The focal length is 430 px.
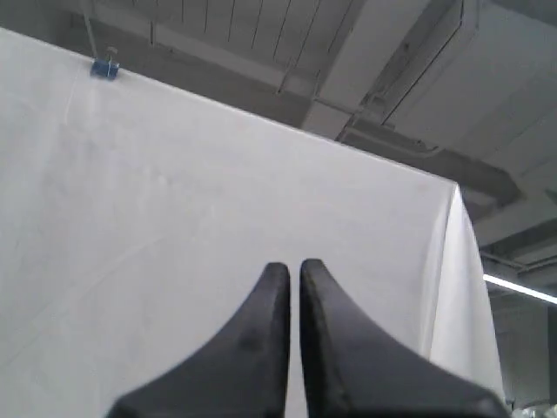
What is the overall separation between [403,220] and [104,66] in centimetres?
69.4

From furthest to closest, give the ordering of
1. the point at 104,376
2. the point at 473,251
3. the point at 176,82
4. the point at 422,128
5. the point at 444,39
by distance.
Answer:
the point at 176,82 > the point at 422,128 > the point at 444,39 > the point at 473,251 > the point at 104,376

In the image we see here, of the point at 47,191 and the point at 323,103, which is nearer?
the point at 47,191

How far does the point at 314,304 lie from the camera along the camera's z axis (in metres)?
0.09

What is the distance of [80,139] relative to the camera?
32.23 inches

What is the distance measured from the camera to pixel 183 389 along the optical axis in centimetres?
5.8

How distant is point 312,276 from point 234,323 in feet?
0.09

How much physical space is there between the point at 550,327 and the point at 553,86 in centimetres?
240.7

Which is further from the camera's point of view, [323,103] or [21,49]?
[323,103]

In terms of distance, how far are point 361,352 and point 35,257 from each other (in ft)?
2.57

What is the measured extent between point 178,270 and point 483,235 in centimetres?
325.8

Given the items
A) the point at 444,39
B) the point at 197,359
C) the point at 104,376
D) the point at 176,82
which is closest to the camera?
the point at 197,359

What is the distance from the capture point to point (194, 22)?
2.51m

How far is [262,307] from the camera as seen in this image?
0.09 meters

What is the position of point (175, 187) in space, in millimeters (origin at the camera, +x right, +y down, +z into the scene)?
(-198, -8, 829)

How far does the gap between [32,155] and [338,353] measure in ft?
2.80

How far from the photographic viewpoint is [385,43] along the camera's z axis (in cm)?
212.3

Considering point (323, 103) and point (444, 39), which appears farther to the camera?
point (323, 103)

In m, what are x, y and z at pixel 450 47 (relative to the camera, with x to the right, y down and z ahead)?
(0.815, -0.680, 2.043)

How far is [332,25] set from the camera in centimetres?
223.9

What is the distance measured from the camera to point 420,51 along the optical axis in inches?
86.19

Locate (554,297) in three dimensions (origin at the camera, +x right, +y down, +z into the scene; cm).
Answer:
(228.7, 87.3, 357.4)

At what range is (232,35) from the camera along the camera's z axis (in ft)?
8.24
